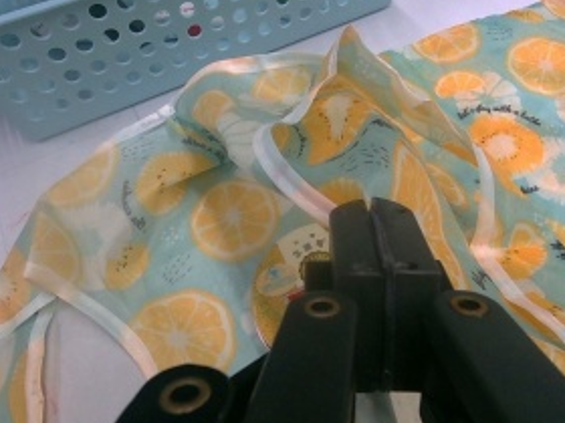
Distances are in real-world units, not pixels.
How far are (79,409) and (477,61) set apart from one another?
296mm

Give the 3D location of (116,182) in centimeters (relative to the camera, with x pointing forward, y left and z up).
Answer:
(23.6, 8.5, 1.5)

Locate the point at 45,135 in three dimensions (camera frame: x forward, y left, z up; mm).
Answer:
(286, 145, 47)

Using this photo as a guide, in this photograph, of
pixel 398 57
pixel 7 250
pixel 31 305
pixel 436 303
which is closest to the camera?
pixel 436 303

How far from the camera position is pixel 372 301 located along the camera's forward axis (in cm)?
8.4

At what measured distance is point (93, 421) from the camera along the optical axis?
0.660 feet

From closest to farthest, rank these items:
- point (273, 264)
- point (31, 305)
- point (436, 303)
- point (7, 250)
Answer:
point (436, 303)
point (273, 264)
point (31, 305)
point (7, 250)

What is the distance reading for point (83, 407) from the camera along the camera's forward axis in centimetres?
20.5

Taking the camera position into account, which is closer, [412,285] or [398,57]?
[412,285]

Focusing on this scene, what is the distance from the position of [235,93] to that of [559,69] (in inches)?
8.35

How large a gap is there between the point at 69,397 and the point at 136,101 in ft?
0.580

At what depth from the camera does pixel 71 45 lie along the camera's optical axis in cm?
24.5

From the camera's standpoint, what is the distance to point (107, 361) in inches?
8.43

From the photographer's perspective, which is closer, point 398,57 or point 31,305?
point 31,305

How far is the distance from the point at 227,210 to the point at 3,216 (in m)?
0.129

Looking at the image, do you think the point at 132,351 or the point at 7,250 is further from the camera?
the point at 7,250

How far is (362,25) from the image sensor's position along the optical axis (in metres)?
0.312

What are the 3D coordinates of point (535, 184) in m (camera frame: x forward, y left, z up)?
(0.229, -0.141, 0.015)

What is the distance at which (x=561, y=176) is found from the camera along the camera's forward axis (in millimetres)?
229

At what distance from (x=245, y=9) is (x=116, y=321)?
0.193 m

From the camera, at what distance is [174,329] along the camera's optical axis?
0.707ft

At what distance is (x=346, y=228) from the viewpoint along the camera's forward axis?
11.1 cm

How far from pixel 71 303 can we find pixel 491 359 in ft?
0.699
